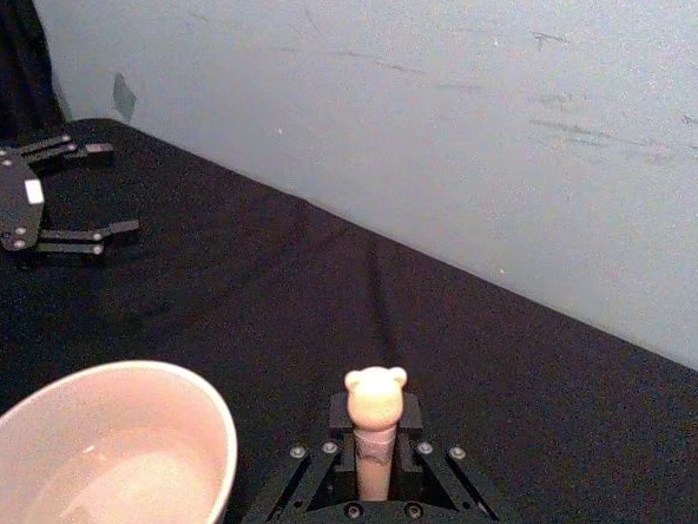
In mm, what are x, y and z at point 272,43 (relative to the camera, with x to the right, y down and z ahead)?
(-80, -231, 487)

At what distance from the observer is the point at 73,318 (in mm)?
399

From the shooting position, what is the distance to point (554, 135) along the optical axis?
360mm

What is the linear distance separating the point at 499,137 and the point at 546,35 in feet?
0.274

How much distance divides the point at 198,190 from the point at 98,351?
26.3 centimetres

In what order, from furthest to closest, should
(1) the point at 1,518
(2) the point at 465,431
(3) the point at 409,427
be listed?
(2) the point at 465,431, (1) the point at 1,518, (3) the point at 409,427

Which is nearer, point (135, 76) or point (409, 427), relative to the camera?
point (409, 427)

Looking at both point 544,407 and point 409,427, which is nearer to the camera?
point 409,427

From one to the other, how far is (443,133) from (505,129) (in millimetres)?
57

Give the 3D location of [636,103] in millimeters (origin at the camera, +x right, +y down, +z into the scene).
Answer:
(199, -110, 317)

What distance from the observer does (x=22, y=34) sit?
0.754 meters

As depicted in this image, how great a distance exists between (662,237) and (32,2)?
933 millimetres

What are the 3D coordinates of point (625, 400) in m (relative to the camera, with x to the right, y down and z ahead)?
(0.208, 0.104, 0.345)

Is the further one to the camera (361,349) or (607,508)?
(361,349)

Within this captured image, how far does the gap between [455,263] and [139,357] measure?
307 mm

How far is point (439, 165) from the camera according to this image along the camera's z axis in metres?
0.437

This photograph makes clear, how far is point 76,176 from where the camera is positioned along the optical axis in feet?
1.981

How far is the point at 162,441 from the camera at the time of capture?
287mm

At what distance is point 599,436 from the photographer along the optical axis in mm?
321

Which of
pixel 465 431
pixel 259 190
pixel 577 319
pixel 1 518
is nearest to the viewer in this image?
pixel 1 518

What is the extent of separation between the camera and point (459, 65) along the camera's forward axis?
37.9 centimetres

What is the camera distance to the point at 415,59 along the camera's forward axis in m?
0.400

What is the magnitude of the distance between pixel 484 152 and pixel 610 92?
0.107 m
